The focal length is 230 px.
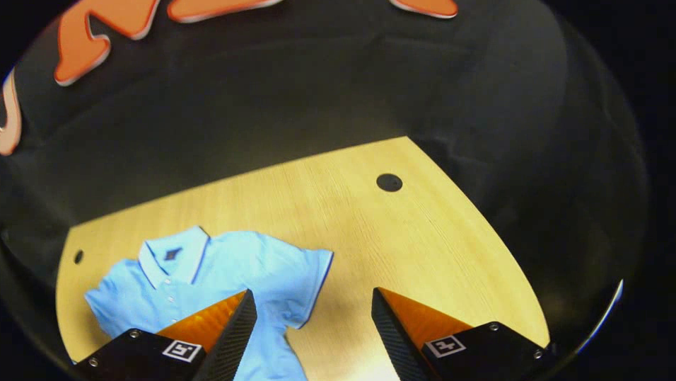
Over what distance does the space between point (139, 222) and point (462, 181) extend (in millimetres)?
893

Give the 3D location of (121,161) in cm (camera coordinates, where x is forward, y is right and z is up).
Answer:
(28.5, -41.7, 7.0)

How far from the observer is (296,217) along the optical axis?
391 millimetres

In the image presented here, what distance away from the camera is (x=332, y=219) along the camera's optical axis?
0.383 meters

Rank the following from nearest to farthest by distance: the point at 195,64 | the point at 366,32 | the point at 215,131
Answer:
the point at 195,64 < the point at 366,32 < the point at 215,131

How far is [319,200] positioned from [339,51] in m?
0.301

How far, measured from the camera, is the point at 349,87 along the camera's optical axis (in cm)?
37.5

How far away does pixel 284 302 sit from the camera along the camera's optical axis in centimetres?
27.4

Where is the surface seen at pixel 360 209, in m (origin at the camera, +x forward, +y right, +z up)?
(0.398, 0.041, -0.037)

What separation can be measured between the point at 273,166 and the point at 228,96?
227 millimetres

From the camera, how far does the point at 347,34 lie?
274mm

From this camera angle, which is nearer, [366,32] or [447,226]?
[366,32]

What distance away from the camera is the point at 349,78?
0.357 meters

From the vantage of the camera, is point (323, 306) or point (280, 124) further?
point (280, 124)

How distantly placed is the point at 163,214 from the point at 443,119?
74.5cm

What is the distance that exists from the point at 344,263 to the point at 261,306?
0.465 feet

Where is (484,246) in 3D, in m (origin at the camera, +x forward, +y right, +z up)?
(0.318, 0.253, -0.102)

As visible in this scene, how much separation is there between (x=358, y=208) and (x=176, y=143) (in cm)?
36.3

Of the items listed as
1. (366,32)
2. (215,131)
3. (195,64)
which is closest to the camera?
(195,64)

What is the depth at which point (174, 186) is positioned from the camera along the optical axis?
0.425 metres

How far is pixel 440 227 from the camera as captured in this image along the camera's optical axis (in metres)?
0.355

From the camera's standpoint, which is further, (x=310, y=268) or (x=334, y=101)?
(x=334, y=101)

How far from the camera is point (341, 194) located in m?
0.428
